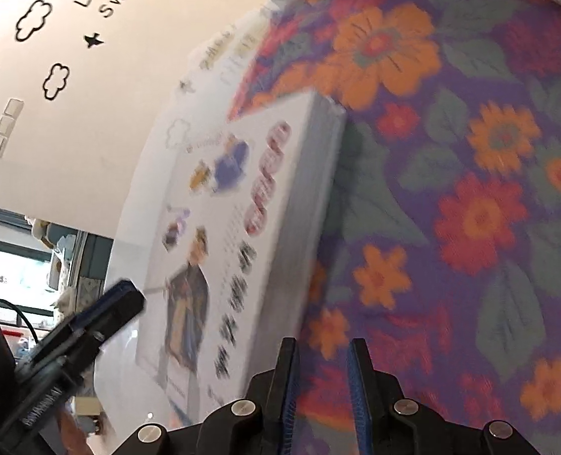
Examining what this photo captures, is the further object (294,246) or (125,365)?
(125,365)

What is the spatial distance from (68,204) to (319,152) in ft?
4.585

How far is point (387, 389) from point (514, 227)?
97 mm

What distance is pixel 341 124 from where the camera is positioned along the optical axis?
0.199 meters

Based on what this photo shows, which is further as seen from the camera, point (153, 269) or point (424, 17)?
point (153, 269)

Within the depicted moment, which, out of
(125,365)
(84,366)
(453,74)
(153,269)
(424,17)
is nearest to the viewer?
(84,366)

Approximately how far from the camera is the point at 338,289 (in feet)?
0.542

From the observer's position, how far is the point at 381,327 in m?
0.142

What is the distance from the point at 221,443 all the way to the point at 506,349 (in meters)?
0.119

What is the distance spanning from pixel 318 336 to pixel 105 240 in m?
1.565

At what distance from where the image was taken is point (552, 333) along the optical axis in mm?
87

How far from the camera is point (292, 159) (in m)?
0.174

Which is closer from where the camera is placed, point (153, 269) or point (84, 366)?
point (84, 366)

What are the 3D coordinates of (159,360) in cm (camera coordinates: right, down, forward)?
(-10.3, 10.6, 22.6)

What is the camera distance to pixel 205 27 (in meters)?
1.414

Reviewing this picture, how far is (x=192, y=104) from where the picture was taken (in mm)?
458

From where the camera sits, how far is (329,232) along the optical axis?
0.182 meters

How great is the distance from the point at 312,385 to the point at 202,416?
7.6cm

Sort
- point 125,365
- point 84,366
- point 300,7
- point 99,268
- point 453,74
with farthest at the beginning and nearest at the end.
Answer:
point 99,268 > point 125,365 > point 300,7 > point 453,74 > point 84,366

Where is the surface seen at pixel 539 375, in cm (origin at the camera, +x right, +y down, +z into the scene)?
(10.8, 5.9, 8.5)

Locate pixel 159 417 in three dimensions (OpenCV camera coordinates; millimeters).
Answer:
(-141, 201, 275)

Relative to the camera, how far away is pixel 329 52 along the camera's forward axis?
23.9 cm

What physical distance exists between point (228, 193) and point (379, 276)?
4.58 inches
